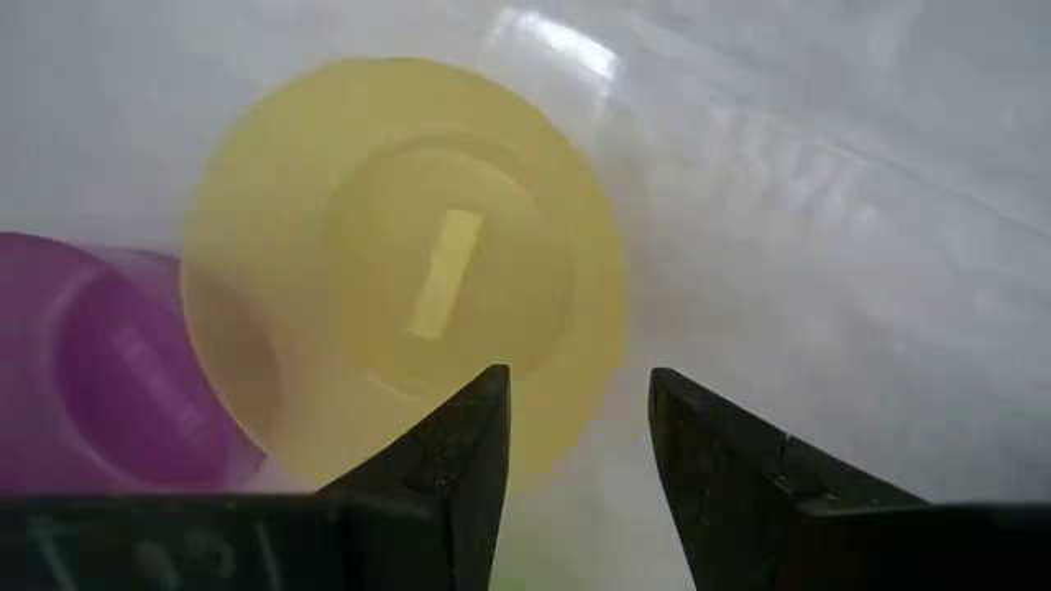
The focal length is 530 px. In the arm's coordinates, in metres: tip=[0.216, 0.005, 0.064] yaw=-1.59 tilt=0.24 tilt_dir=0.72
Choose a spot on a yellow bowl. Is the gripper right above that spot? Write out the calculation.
Yellow bowl: pixel (403, 281)
Spot straight below the gripper: (595, 319)
Gap right in the image ≈ -0.061 m
Gap up in the image ≈ 0.012 m
Image right, in the arm's axes = (cos(yaw), sin(yaw)) = (cos(-1.59), sin(-1.59)) = (-0.019, -1.000)
Image up, in the arm's axes = (-sin(yaw), cos(yaw)) = (1.000, -0.019)
Move = gap right × image right + gap up × image up = -0.061 × (-0.019, -1.000) + 0.012 × (1.000, -0.019) = (0.013, 0.061) m
New position = tip + move = (0.216, 0.005) + (0.013, 0.061) = (0.229, 0.066) m
Length of the move = √(0.013² + 0.061²) = 0.062 m
Lined up (within 0.02 m)? 0.062 ≥ 0.02, so no
